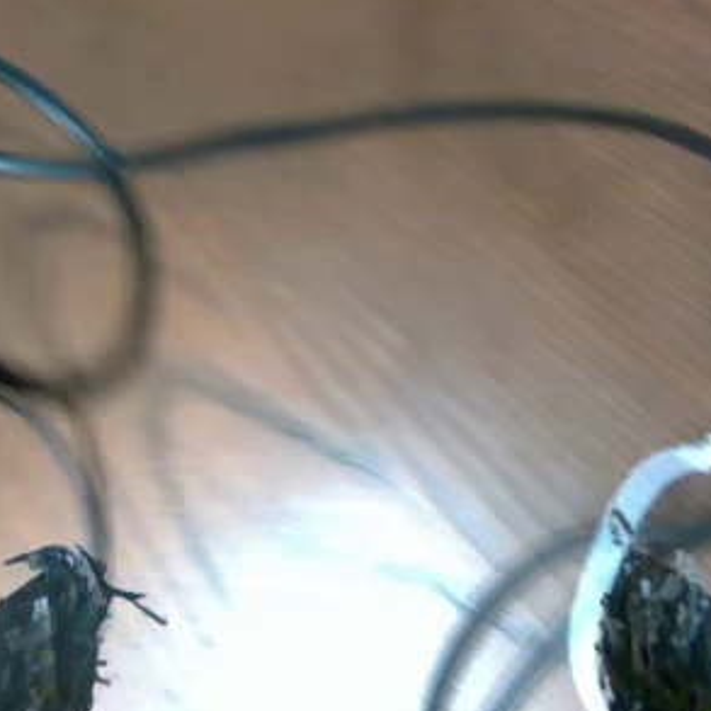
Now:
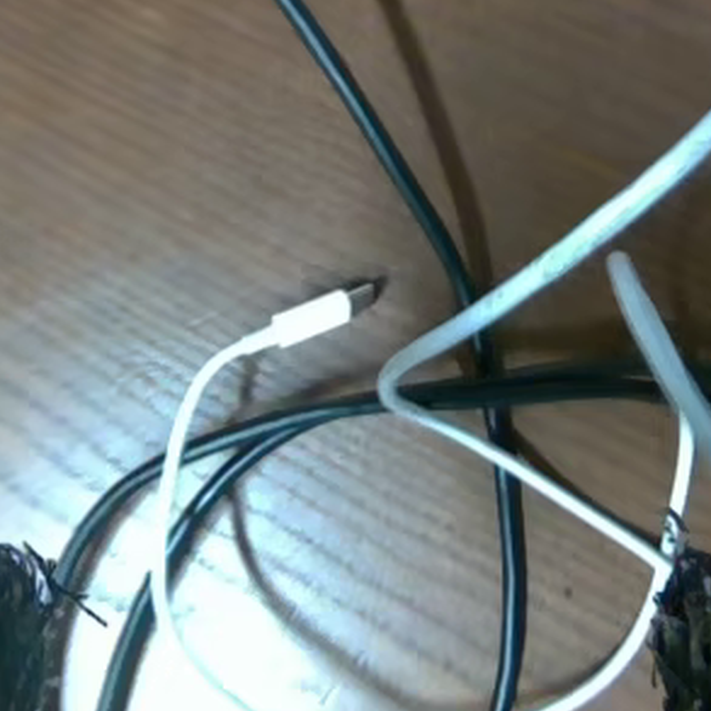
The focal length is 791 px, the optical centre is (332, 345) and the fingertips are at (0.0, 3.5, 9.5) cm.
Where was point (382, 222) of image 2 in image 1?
out of view
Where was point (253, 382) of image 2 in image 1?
[690, 495]
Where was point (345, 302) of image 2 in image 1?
out of view
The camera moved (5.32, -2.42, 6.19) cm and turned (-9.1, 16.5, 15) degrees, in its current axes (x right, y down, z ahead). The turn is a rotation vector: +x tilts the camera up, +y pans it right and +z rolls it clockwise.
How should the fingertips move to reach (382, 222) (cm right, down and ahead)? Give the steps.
Match in image 1: out of view, so can't triangulate
Depth by eye ≈ 18.3 cm
Right of the camera = (x - centre x) * depth / focal length = (382 - 332) * 18.3 / 791 = 1.2 cm
Down from the camera = (y - centre y) * depth / focal length = (222 - 345) * 18.3 / 791 = -2.8 cm
From the fingertips = (right, down, depth) - fingertips = (1.2, -2.8, 18.3) - (0.0, 3.5, 9.5) = (1.2, -6.3, 8.8) cm
Between the fingers? no
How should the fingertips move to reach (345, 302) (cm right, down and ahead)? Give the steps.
Match in image 1: out of view, so can't triangulate
Depth by eye ≈ 17.6 cm
Right of the camera = (x - centre x) * depth / focal length = (345 - 332) * 17.6 / 791 = 0.3 cm
Down from the camera = (y - centre y) * depth / focal length = (302 - 345) * 17.6 / 791 = -1.0 cm
From the fingertips = (right, down, depth) - fingertips = (0.3, -1.0, 17.6) - (0.0, 3.5, 9.5) = (0.3, -4.5, 8.1) cm
Between the fingers? no
